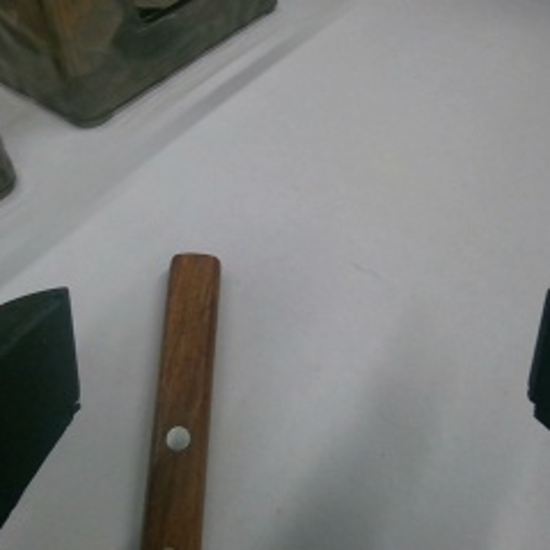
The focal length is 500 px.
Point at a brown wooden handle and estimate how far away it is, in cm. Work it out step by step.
Pixel: (177, 466)
Edges: (156, 400), (209, 404)
Size in the image = √((209 - 156)² + (404 - 400)²) = 53 px
Real size ≈ 1.4 cm
Distance from the camera = focal length · real size / size in the image = 500 · 1.4 / 53 = 13.2 cm
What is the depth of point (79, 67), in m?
0.189
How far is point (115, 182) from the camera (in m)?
0.191
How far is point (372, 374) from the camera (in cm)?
14.6
